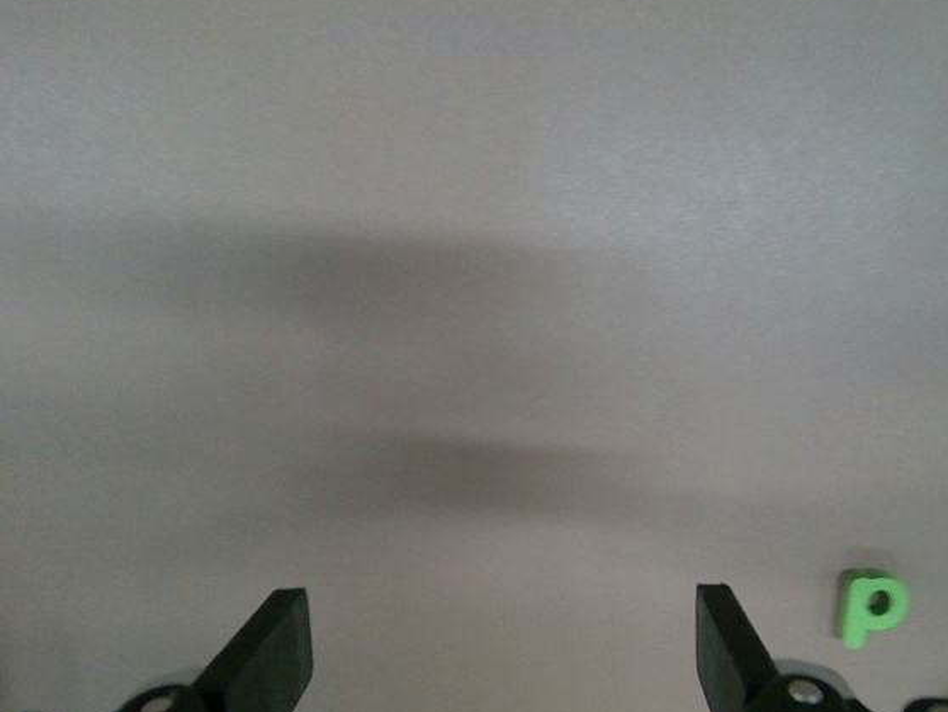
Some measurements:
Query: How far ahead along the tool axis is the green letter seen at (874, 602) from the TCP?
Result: about 10.3 centimetres
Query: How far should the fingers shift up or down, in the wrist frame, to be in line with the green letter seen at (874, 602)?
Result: 5.5 centimetres down
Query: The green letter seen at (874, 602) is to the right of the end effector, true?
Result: yep
